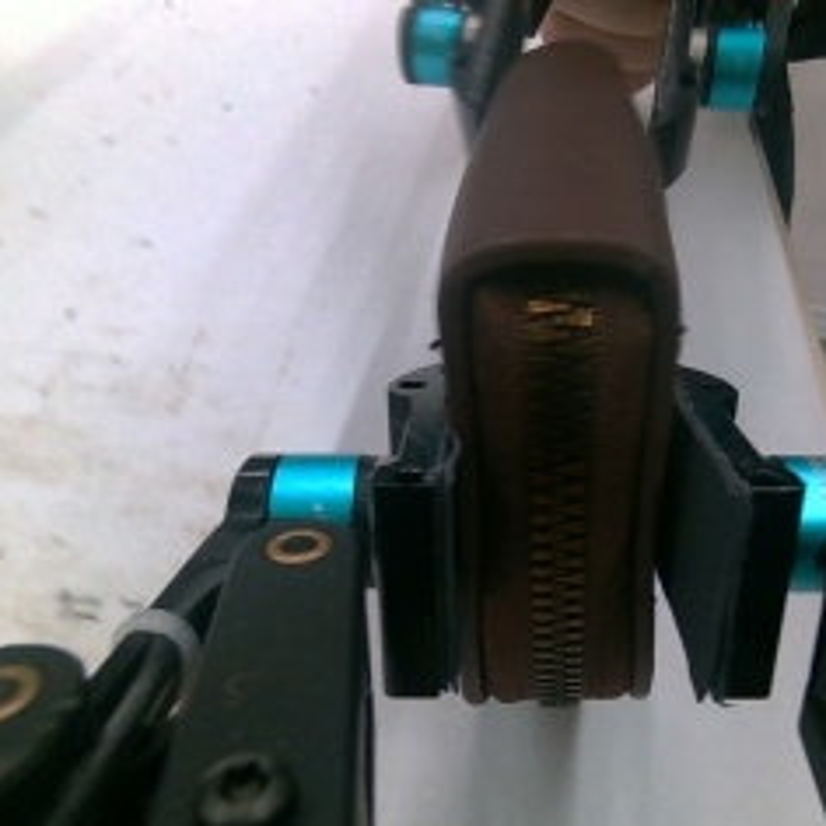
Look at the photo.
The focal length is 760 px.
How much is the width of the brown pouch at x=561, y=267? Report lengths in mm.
24 mm

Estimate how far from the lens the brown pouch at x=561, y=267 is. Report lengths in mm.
76 mm

